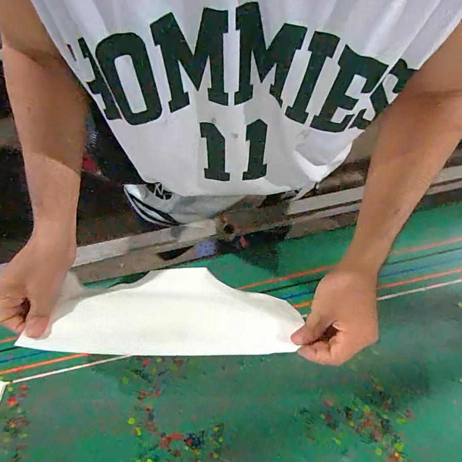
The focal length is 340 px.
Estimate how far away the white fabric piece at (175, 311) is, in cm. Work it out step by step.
Edges: (14, 344), (298, 346)
True span ≈ 40.0 cm
Span in pixels = √((298 − 14)² + (346 − 344)²) = 284 px
Distance from the camera = focal length × true span / span in pixels = 340 × 40.0 / 284 = 47.9 cm
